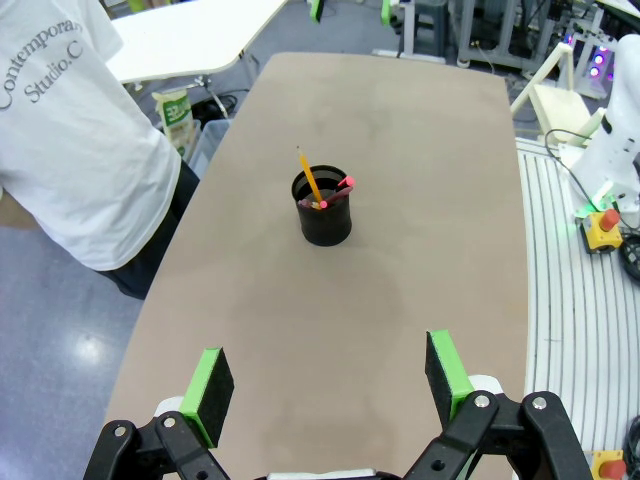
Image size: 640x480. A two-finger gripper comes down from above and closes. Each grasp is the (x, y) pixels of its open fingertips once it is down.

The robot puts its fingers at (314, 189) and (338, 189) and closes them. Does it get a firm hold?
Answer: No

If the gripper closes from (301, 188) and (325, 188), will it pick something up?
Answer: Yes

